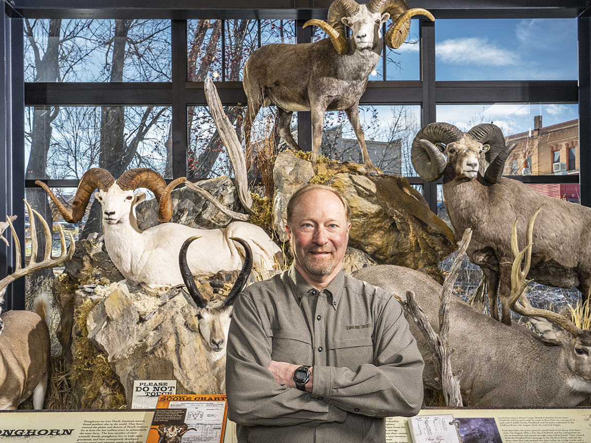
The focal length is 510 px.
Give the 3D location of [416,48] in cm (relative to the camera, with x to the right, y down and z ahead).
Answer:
(133, -191, 550)

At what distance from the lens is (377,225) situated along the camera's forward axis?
461cm

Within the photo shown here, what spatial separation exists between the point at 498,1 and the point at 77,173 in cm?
470

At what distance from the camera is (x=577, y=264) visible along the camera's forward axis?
4.15m

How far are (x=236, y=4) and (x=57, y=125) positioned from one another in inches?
89.9

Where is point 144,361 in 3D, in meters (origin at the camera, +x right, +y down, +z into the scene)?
(-1.14, 1.06, 3.92)

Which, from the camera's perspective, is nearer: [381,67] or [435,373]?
[435,373]

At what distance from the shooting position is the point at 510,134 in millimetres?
5400

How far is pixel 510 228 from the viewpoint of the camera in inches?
159

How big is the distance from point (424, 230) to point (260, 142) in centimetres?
189

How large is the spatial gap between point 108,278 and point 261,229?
1492 mm

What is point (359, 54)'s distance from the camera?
441 cm

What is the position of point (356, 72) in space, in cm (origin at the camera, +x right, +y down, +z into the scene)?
(55, -133, 449)

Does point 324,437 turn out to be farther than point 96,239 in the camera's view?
No

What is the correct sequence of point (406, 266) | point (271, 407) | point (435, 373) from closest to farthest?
point (271, 407), point (435, 373), point (406, 266)

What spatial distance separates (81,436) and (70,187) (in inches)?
127

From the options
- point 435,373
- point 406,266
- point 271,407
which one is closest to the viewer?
point 271,407

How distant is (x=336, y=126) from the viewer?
5475 mm

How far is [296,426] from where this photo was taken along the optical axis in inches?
72.2

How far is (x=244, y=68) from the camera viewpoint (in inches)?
200

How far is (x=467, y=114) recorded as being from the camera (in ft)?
17.8

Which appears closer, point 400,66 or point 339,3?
point 339,3

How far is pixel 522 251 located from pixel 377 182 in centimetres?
177
